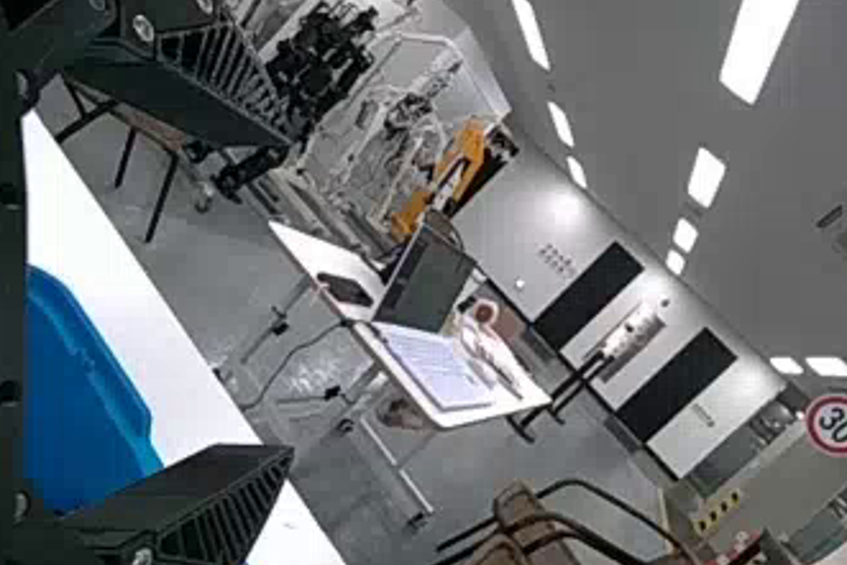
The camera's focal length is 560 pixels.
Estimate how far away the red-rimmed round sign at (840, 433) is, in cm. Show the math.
Actual span ≈ 45.5 cm
Endpoints: (840, 394), (840, 456)
Span in pixels = 456 - 394 = 62 px
Depth = focal length * actual span / span in pixels = 560 * 45.5 / 62 = 411.0 cm
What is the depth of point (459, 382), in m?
1.307
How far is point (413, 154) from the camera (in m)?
5.259
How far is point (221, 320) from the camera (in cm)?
223.2
